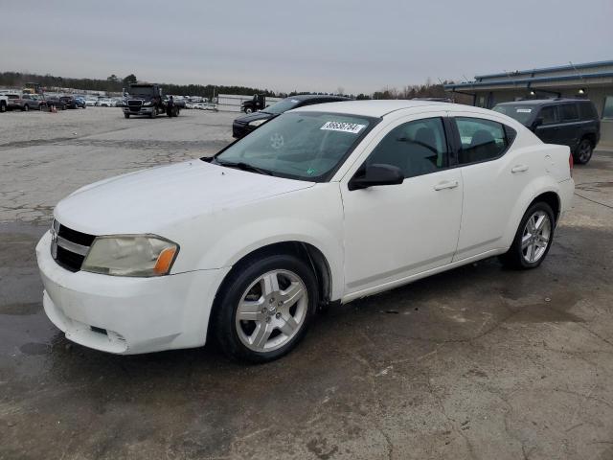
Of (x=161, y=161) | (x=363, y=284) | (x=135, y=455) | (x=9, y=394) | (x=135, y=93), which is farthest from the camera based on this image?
(x=135, y=93)

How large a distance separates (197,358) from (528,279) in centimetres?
327

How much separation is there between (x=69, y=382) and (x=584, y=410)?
9.71ft

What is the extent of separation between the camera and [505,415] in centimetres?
279

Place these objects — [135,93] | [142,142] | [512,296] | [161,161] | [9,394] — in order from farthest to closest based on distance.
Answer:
[135,93] > [142,142] > [161,161] > [512,296] > [9,394]

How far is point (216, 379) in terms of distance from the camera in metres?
3.09

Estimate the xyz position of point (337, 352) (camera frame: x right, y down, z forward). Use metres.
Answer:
(0.21, 0.82, 3.44)

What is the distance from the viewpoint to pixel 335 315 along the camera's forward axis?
159 inches

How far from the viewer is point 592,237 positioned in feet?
21.6

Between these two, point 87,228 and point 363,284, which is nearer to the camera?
point 87,228

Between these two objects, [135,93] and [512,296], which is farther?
[135,93]

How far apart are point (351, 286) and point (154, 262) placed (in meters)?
1.40

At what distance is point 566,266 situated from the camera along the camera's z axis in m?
5.34

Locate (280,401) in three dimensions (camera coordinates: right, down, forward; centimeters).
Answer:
(-15, 97, 288)

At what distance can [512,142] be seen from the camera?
4688 mm

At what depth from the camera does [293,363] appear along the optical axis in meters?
3.28

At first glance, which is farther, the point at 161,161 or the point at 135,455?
the point at 161,161

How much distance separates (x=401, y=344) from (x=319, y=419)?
41.2 inches

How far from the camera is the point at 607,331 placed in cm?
385

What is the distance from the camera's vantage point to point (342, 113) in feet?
13.2

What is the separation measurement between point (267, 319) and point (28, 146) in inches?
587

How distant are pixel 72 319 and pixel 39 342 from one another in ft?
2.62

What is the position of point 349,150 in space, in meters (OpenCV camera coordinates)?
(0.30, -0.56, 3.58)
